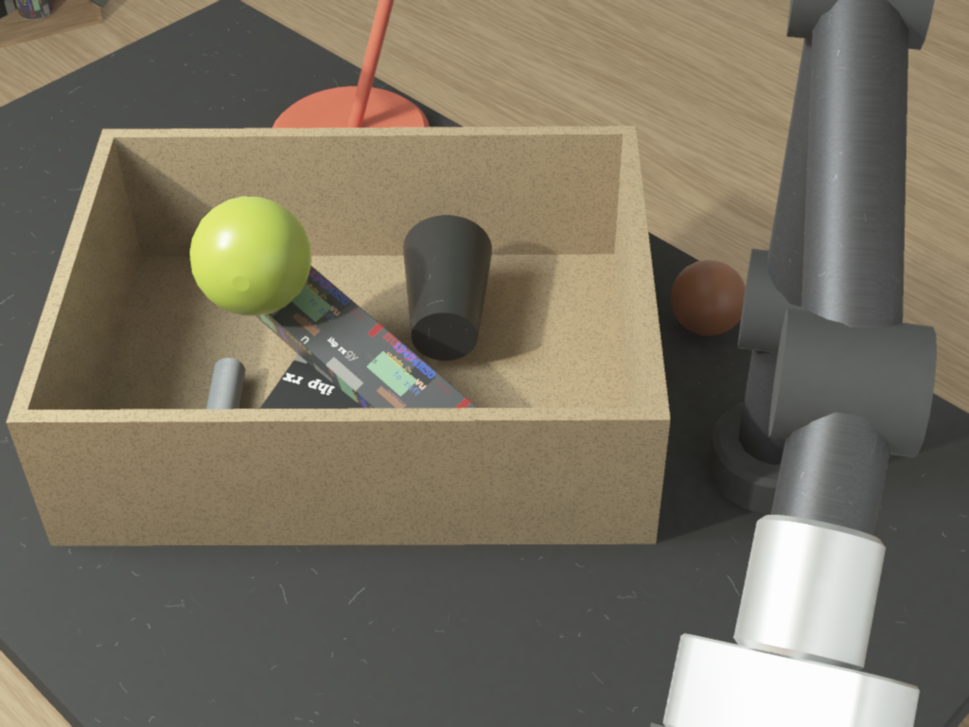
**Question:** The ball seen at (708, 297) vs the surface at (642, 644): is the first one nearer the camera? Write 1 for yes and 0 for no.
**Answer:** 0

**Question:** Say whether the surface at (960, 648) is located less than 50 cm from the camera that shot this. Write 1 for yes and 0 for no.
**Answer:** 0

**Question:** Find the real distance, not the image one, between the ball seen at (708, 297) and the cup seen at (446, 284). Use centimeters.
**Answer:** 19.1 cm

**Question:** Judging from the image, how far is the surface at (642, 644) from the surface at (960, 648)? Use centimeters.
**Answer:** 19.6 cm

